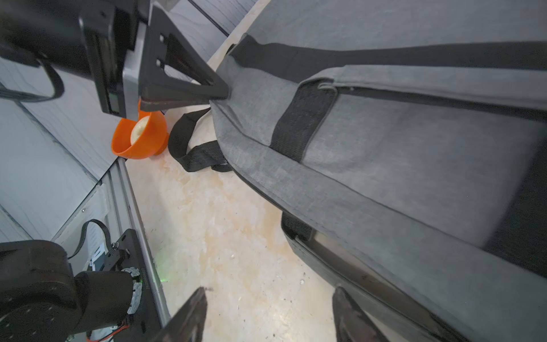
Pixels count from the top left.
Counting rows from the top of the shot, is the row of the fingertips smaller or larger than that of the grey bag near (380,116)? larger
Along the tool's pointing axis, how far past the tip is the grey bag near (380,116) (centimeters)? 6.2 cm
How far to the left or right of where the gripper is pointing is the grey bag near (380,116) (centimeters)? right: 6.8 cm
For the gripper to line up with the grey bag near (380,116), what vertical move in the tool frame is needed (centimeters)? up: 6.6 cm
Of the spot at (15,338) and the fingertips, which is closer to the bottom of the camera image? the spot at (15,338)
